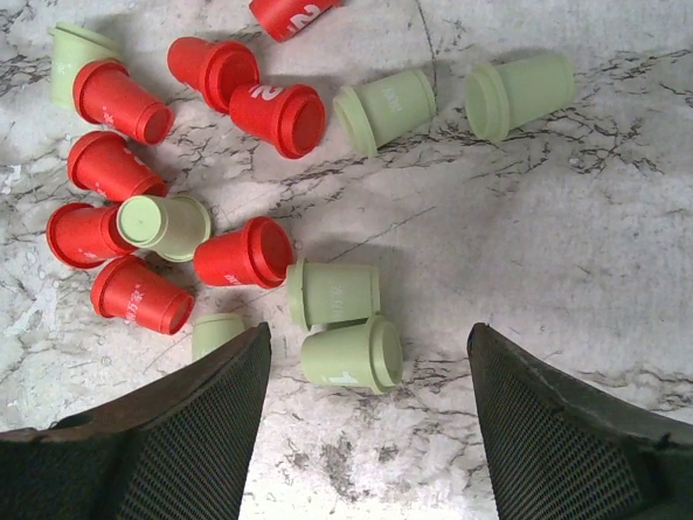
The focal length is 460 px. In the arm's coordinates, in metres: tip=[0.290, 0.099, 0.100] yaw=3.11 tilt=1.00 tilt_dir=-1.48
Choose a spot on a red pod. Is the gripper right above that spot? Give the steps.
Red pod: pixel (129, 291)
Going straight down, the gripper lands at: (391, 337)
Gap right in the picture: about -0.134 m
Gap up in the picture: about 0.024 m
Picture right, in the arm's axes = (cos(yaw), sin(yaw)) = (cos(3.11), sin(3.11)) = (-1.000, 0.032)
Picture up, in the arm's axes = (-sin(yaw), cos(yaw)) = (-0.032, -1.000)
Move = gap right * picture right + gap up * picture up = -0.134 * (-1.000, 0.032) + 0.024 * (-0.032, -1.000) = (0.133, -0.028) m
New position = tip + move = (0.290, 0.099) + (0.133, -0.028) = (0.423, 0.071) m
Length of the move = sqrt(0.133^2 + (-0.028)^2) = 0.136 m
Lined up (within 0.02 m)? 0.136 >= 0.02, so no
